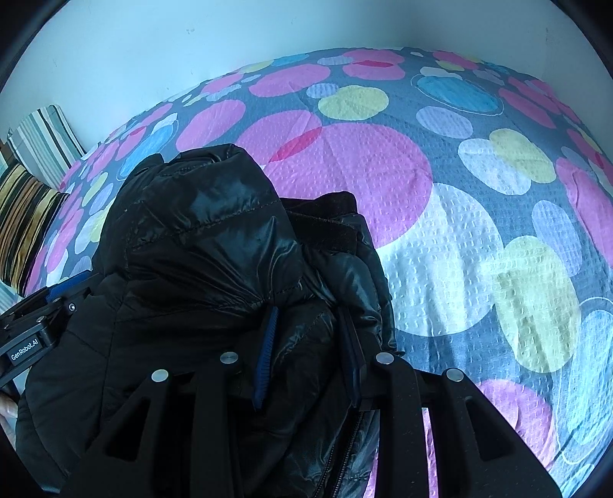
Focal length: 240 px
| nearest pick (the bedsheet near 459,230, the jacket near 199,230) | the jacket |
| closest to lens, the spot at pixel 457,206 or the spot at pixel 127,261 | the spot at pixel 127,261 |
| camera depth of the spot at pixel 264,331 | 0.093 meters |
| the bedsheet near 459,230 → the jacket near 199,230 length | 0.171 meters |
| the spot at pixel 331,151 depth value | 0.222 meters |
